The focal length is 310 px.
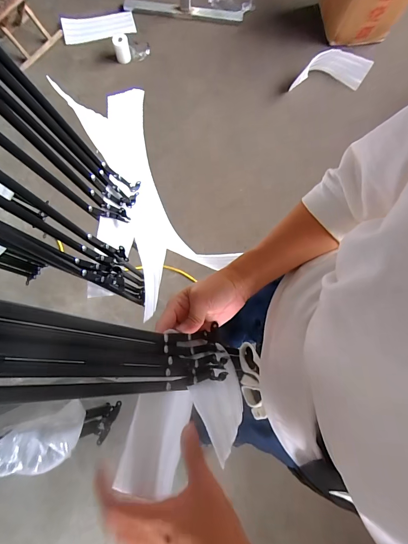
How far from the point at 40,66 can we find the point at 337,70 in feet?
4.627

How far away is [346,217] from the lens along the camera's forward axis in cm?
35.0

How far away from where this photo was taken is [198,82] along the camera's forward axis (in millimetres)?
1537

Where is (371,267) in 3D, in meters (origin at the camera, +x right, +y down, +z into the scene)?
(0.110, -0.004, 0.212)

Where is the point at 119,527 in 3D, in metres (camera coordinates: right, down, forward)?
(-0.065, 0.193, 0.245)

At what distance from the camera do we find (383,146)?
0.281 metres

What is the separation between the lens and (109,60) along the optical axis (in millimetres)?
1504

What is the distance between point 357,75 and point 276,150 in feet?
1.755

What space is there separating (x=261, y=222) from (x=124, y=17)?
51.05 inches

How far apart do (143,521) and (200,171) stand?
135.1 cm

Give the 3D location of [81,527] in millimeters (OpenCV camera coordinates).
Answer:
(-398, 819, 1031)

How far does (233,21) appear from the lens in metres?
1.617

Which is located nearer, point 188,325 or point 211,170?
point 188,325

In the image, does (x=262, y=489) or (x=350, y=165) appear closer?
(x=350, y=165)

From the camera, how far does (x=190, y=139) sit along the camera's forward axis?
4.807 ft

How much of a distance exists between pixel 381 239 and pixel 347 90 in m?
1.680

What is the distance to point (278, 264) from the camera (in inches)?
14.87

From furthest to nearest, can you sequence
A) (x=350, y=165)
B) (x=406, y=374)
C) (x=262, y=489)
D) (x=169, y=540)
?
(x=262, y=489)
(x=350, y=165)
(x=169, y=540)
(x=406, y=374)

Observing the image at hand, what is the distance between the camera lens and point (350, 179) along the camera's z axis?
33.3 cm

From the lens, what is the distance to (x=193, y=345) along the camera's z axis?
359 mm

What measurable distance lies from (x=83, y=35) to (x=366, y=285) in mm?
1907

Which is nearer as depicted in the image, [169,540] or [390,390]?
[390,390]

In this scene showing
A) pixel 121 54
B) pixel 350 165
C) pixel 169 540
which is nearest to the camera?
pixel 169 540
